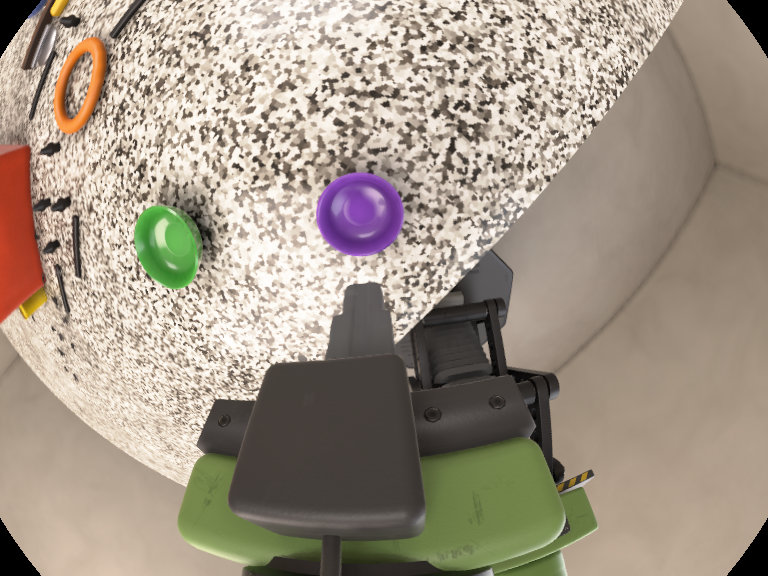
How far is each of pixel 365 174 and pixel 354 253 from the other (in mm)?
53

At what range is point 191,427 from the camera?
34.2cm

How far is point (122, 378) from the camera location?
28.4cm

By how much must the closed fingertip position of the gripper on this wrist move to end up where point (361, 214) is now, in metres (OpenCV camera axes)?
(-0.005, -0.060, 0.025)

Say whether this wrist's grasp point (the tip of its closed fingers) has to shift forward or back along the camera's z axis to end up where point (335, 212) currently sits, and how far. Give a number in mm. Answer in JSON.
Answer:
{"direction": "forward", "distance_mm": 21}

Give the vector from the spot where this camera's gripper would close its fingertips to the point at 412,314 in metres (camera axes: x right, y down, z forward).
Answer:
(0.036, 0.015, 0.078)

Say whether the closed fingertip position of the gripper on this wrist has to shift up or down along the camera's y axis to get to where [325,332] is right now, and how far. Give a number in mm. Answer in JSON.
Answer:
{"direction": "down", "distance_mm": 32}

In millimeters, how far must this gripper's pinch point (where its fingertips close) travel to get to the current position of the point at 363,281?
61

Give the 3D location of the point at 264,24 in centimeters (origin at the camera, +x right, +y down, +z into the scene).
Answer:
(-8.3, -18.4, 11.0)

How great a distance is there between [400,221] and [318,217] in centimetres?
5.2

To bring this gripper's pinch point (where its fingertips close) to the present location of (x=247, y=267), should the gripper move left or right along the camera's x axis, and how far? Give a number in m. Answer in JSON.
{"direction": "left", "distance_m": 0.103}

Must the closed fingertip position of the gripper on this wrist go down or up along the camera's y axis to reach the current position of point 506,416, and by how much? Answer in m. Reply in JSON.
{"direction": "down", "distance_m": 0.024}

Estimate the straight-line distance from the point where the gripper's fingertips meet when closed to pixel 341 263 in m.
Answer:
0.062

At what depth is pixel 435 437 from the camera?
0.057 meters

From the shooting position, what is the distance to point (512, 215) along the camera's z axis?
0.193 metres

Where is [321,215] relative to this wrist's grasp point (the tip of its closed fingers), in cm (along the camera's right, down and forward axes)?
(-3.0, -5.5, 0.8)

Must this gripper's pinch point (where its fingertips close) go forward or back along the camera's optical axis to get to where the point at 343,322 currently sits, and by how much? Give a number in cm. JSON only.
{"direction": "back", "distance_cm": 3.9}

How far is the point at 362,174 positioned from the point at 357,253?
0.052 metres

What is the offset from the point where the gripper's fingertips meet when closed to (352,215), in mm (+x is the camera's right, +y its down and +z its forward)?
(-11, -59, 25)

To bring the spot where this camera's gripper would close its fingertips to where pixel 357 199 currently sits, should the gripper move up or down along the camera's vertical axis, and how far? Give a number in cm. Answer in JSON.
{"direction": "up", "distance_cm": 6.9}
